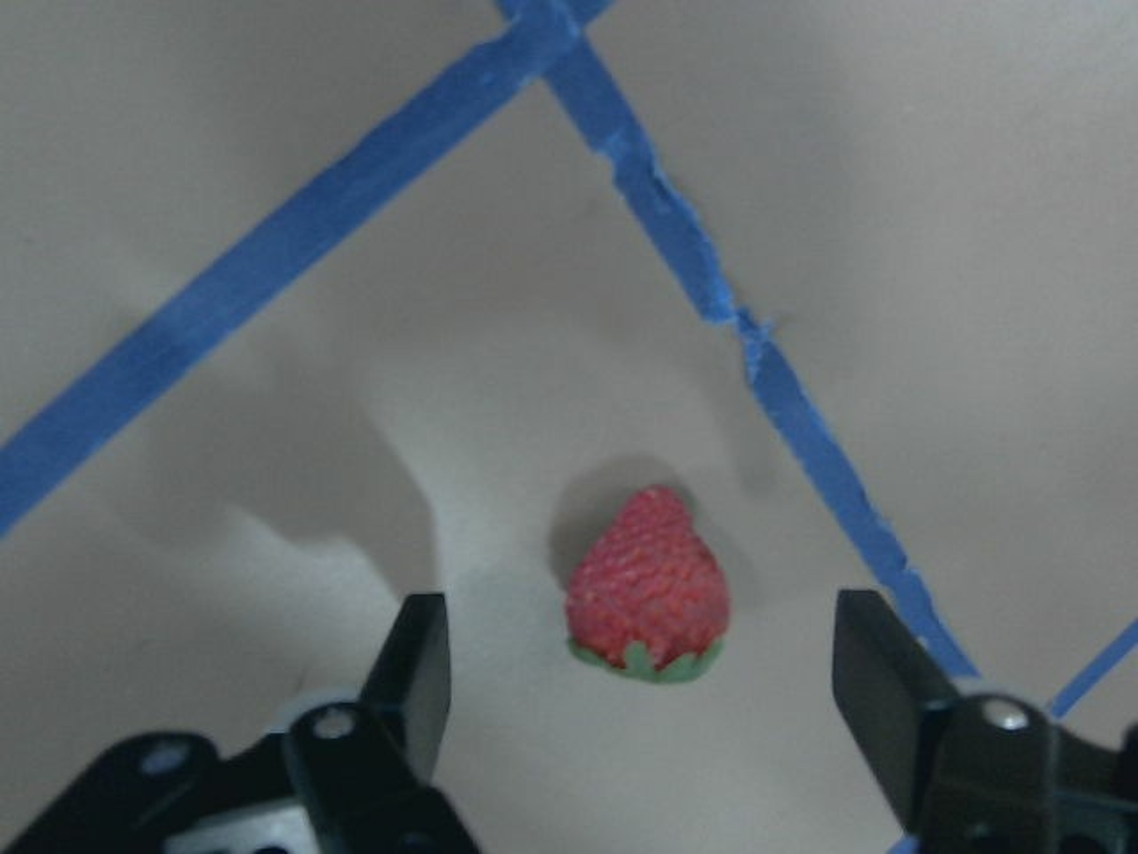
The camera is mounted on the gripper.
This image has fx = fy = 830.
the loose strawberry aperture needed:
2.9 centimeters
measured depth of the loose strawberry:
14.9 centimeters
